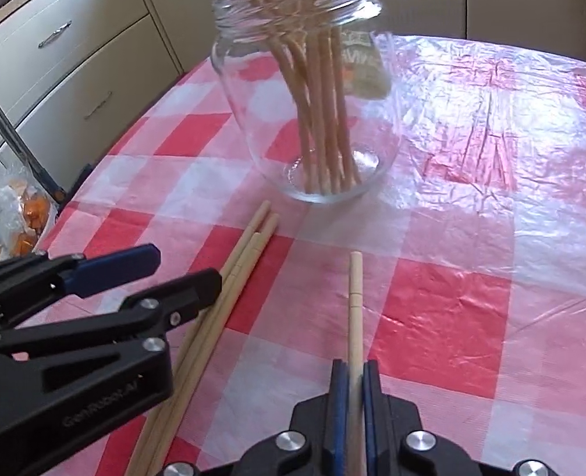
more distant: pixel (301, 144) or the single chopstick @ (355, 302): pixel (301, 144)
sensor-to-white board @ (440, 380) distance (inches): not in the image
